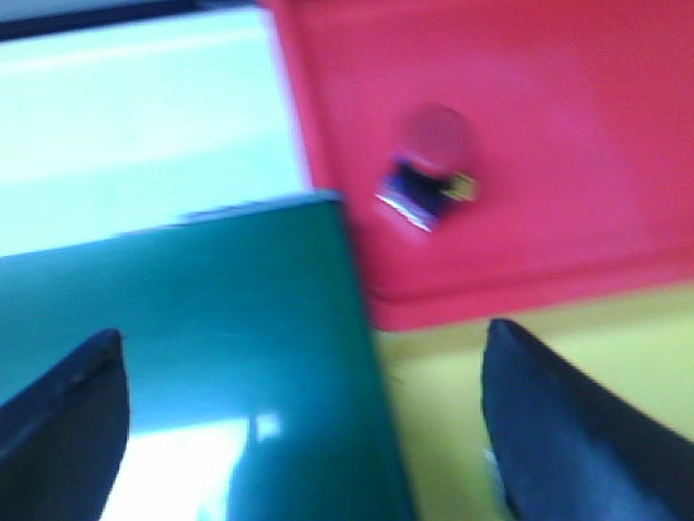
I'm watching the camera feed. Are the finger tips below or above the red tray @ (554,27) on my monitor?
Below.
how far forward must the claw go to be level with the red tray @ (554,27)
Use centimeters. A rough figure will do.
Approx. 33 cm.
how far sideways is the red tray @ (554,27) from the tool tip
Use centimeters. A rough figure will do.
Right: 16 cm.
